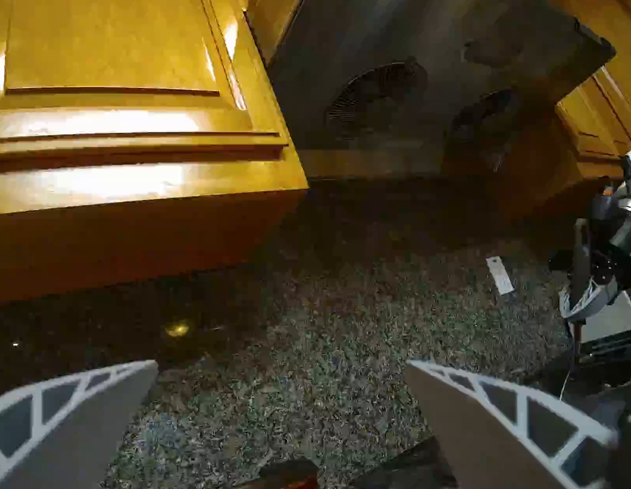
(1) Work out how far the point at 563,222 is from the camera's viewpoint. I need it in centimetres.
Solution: 144.2
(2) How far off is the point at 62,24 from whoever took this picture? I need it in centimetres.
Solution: 41.1
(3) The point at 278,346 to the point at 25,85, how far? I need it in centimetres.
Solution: 56.4
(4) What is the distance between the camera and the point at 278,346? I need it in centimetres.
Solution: 70.2
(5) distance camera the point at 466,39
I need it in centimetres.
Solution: 67.4
